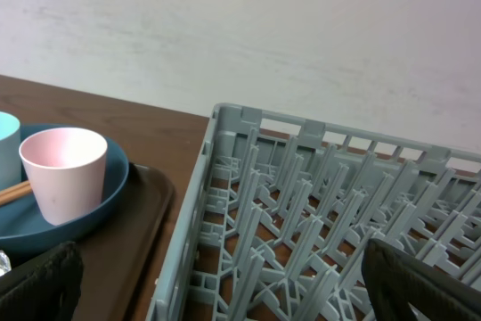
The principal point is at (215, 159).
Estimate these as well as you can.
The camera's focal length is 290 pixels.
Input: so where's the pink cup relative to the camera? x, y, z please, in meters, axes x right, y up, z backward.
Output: [-0.161, 0.008, -0.302]
